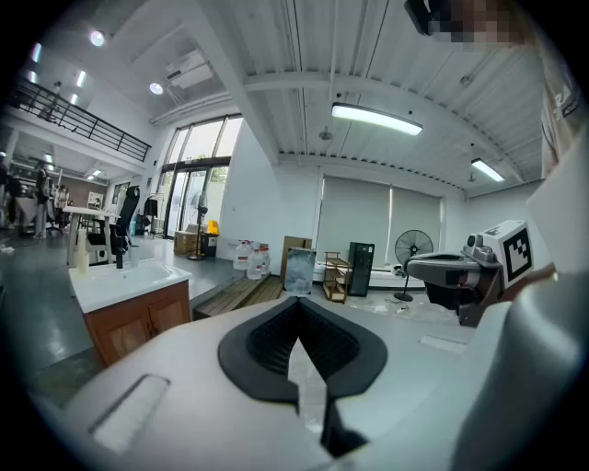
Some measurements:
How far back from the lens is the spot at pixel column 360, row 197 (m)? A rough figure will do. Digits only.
3.0
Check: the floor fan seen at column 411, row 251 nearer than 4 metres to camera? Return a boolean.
true
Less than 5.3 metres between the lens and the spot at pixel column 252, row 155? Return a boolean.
true
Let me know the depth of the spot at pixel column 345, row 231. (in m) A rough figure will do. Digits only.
3.1
